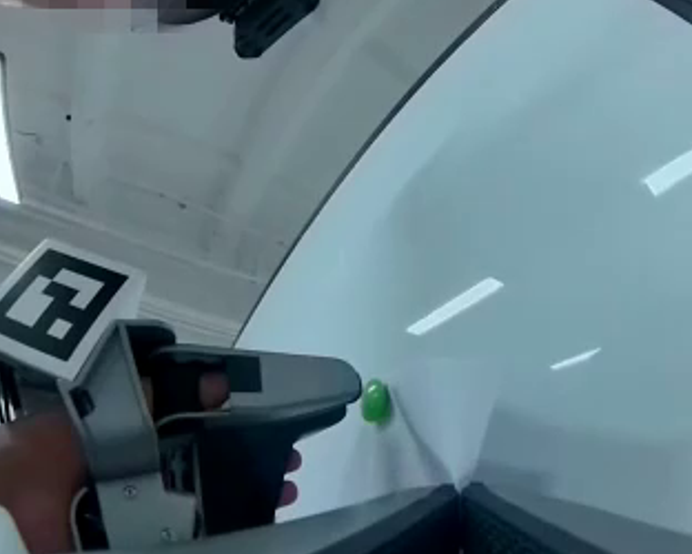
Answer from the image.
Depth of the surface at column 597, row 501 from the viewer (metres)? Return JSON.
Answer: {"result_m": 0.077}
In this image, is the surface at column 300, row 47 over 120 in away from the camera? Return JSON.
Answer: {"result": false}
